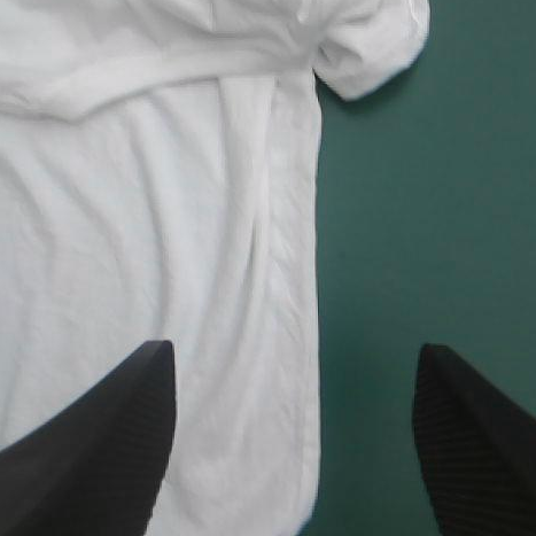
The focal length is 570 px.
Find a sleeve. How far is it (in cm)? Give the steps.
Position in the image: (375, 33)
Endpoints: (320, 42), (424, 42)
Apparent size = 424 - 320 = 104 px
Physical size ≈ 6.6 cm
Depth = focal length × physical size / apparent size = 570 × 6.6 / 104 = 36.2 cm
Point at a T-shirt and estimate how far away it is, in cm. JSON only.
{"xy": [123, 133], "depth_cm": 37.6}
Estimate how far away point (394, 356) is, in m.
0.343
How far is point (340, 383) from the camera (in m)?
0.342
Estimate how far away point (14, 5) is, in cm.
39.6
